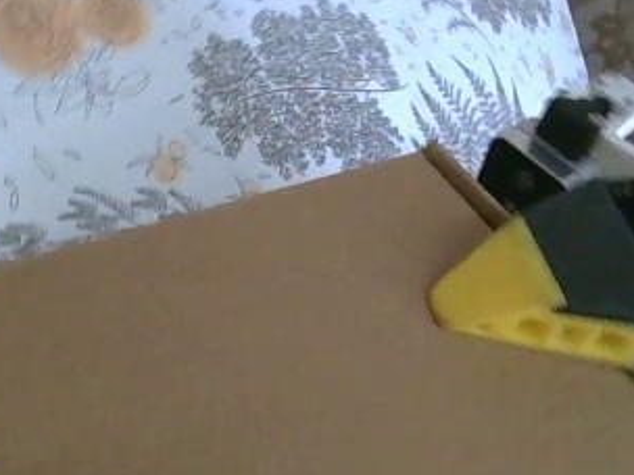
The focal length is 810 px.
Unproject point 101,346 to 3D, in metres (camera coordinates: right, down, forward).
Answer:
(-0.061, 0.031, 0.222)

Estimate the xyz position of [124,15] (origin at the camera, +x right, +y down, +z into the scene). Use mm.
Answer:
(-81, -92, 337)

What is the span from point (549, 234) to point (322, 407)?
91 millimetres

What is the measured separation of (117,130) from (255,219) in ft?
0.28

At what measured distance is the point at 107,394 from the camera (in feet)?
0.70

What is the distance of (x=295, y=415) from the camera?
0.748 feet

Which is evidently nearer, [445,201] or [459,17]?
[445,201]

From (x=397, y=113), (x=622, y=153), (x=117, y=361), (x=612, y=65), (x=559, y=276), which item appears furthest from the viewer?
(x=612, y=65)

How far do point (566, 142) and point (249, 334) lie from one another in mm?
158

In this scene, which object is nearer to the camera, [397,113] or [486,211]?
[486,211]

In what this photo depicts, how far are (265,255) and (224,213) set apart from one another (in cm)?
2.0

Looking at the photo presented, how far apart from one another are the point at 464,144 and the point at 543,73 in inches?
5.45

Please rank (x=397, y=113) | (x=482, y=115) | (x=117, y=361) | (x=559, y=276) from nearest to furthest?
(x=117, y=361)
(x=559, y=276)
(x=397, y=113)
(x=482, y=115)

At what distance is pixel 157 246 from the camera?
249 mm

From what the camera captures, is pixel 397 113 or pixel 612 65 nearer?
pixel 397 113

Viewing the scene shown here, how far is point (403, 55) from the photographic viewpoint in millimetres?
482

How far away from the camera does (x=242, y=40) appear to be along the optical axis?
38.5 centimetres

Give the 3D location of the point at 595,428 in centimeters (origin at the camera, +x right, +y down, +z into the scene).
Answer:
(8.3, 5.8, 25.2)

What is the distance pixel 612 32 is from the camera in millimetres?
704

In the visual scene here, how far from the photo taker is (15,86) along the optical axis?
0.29 m

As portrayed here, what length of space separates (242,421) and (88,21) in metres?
0.18

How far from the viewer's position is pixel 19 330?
21.6 centimetres

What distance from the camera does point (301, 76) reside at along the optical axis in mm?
410
